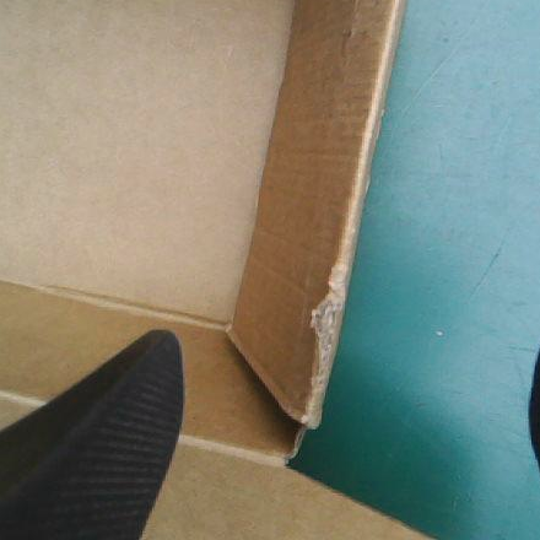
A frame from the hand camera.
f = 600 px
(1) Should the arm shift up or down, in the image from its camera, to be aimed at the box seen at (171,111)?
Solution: up
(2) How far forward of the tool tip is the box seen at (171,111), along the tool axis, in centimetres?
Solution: 18.8 cm
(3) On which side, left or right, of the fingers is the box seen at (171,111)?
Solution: left
